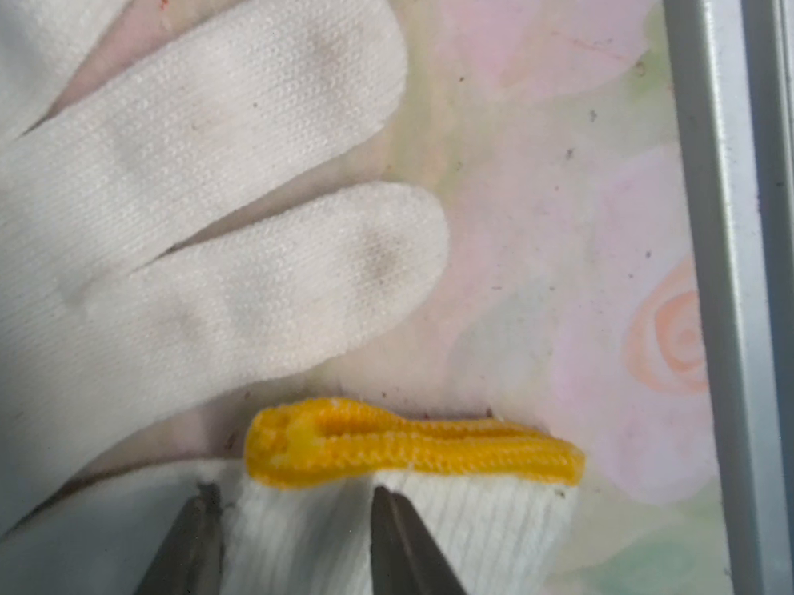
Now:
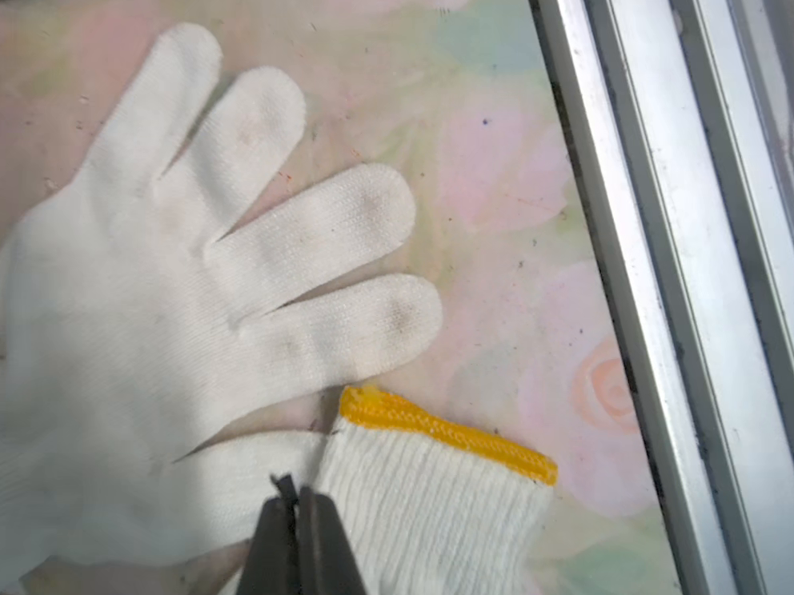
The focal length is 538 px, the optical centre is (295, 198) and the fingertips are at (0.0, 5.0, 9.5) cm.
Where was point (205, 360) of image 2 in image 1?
[22, 364]
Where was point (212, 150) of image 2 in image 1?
out of view
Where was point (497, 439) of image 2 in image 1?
[509, 439]
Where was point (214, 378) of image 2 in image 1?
[46, 395]
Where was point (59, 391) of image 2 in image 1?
out of view
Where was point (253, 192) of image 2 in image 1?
[88, 30]
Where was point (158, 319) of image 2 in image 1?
out of view
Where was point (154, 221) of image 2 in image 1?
out of view
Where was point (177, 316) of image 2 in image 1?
out of view
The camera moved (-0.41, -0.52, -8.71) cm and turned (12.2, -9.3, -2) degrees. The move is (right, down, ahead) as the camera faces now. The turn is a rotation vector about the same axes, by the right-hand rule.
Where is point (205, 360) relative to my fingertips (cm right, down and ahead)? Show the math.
Match in image 1: (22, 364)
Lens distortion: small
With the camera's turn undone = (22, 364) rotated by (-12.2, 9.3, 2) degrees = (98, 475)
Disparity in y = 475 - 360 = 115 px
Pixels from centre = 475 - 198 = 277 px
Depth = (focal length * move down - pixels from centre * move ahead) / disparity = (538 * (-0.52) - 277 * (-8.71)) / 115 = (-279.76 - (-2412.67)) / 115 = 2132.91 / 115 = 18.5 cm
Right of the camera ~ -3.1 cm
Down from the camera ~ 5.2 cm
Offset = (right, down, depth) - fingertips = (-3.1, 5.2, 18.5) - (0.0, 5.0, 9.5) = (-3.1, 0.2, 9.0) cm
Would the fingertips close on that exact spot? no
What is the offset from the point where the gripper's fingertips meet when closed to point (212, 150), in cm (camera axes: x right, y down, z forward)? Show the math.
Match in image 1: out of view, so can't triangulate
Depth by eye ~ 18.3 cm
Right of the camera = (x - centre x) * depth / focal length = (212 - 295) * 18.3 / 538 = -2.8 cm
Down from the camera = (y - centre y) * depth / focal length = (150 - 198) * 18.3 / 538 = -1.6 cm
Offset = (right, down, depth) - fingertips = (-2.8, -1.6, 18.3) - (0.0, 5.0, 9.5) = (-2.8, -6.6, 8.8) cm
Would the fingertips close on that exact spot? no
